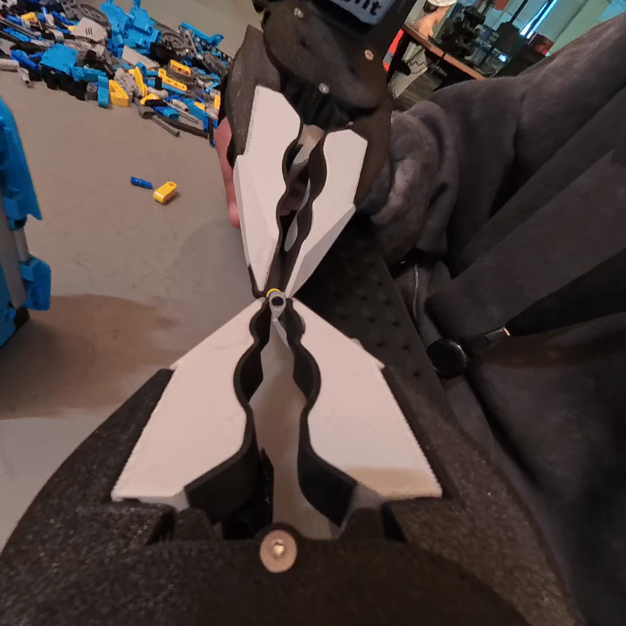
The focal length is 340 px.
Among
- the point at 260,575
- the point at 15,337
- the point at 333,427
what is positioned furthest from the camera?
the point at 15,337

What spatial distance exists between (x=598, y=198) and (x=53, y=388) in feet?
1.159

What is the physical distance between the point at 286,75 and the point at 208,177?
0.160m

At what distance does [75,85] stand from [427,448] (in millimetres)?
400

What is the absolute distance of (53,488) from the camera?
5.8 centimetres

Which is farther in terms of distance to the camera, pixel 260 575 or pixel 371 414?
pixel 371 414

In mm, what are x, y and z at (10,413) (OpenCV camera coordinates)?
(-131, 44, 131)

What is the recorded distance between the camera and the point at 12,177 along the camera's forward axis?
0.346ft

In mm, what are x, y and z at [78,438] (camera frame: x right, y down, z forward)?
(-105, 57, 138)

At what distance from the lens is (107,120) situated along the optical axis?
0.985ft

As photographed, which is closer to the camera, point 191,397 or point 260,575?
point 260,575

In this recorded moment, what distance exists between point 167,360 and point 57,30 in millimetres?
384

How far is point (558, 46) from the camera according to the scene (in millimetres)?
5141

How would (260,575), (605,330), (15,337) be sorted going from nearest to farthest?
(260,575) < (15,337) < (605,330)

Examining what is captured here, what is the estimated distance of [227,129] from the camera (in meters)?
0.211

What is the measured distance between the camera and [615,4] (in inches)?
197.15

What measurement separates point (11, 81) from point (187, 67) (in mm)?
228

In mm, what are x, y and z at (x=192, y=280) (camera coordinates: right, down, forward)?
(-83, -21, 226)

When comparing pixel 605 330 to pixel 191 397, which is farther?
pixel 605 330

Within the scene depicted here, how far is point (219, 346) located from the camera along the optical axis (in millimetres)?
100

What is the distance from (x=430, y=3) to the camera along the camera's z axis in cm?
316.7

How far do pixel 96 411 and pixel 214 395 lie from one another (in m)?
0.105

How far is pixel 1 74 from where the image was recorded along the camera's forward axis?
27.3 centimetres
